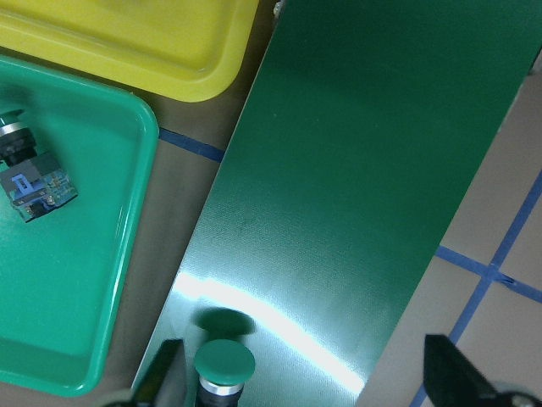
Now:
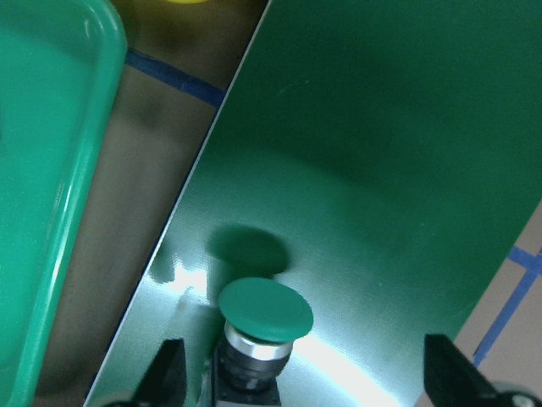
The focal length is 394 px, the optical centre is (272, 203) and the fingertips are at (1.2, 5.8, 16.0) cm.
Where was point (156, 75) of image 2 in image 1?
[180, 145]
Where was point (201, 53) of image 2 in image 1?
[210, 128]
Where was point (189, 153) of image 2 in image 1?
[204, 197]
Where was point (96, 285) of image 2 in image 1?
[143, 295]
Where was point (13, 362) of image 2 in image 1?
[88, 350]
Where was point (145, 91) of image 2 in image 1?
[173, 156]
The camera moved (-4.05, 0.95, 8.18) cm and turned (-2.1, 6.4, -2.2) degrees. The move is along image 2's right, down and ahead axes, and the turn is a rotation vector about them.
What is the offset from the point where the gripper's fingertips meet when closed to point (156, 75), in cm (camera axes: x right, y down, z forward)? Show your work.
In image 1: (180, 145)
Lens distortion: small
With the camera's turn undone = (180, 145) rotated by (2.1, -6.4, 2.2) degrees = (134, 123)
Shift in y = 123 - 75 = 48 px
Pixels from centre = 123 - 203 = -80 px
Depth = (focal length * move down - pixels from centre * move ahead) / shift = (394 * 0.95 - (-80) * 8.18) / 48 = (374.3 - (-654.4)) / 48 = 1028.7 / 48 = 21.4 cm
Right of the camera = (x - centre x) * depth / focal length = (156 - 272) * 21.4 / 394 = -6.3 cm
Down from the camera = (y - centre y) * depth / focal length = (75 - 203) * 21.4 / 394 = -7.0 cm
From the fingertips = (right, down, depth) - fingertips = (-6.3, -7.0, 21.4) - (1.2, 5.8, 16.0) = (-7.5, -12.8, 5.4) cm
If I closed now, would that point be between the fingertips? no
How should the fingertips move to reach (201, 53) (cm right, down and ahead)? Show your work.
In image 1: (210, 128)
Lens distortion: small
With the camera's turn undone = (210, 128) rotated by (2.1, -6.4, 2.2) degrees = (167, 108)
Shift in y = 108 - 53 = 55 px
Pixels from centre = 108 - 203 = -95 px
Depth = (focal length * move down - pixels from centre * move ahead) / shift = (394 * 0.95 - (-95) * 8.18) / 55 = (374.3 - (-777.1)) / 55 = 1151.4 / 55 = 20.9 cm
Right of the camera = (x - centre x) * depth / focal length = (201 - 272) * 20.9 / 394 = -3.8 cm
Down from the camera = (y - centre y) * depth / focal length = (53 - 203) * 20.9 / 394 = -8.0 cm
From the fingertips = (right, down, depth) - fingertips = (-3.8, -8.0, 20.9) - (1.2, 5.8, 16.0) = (-5.0, -13.8, 4.9) cm
If I closed now, would that point be between the fingertips? no
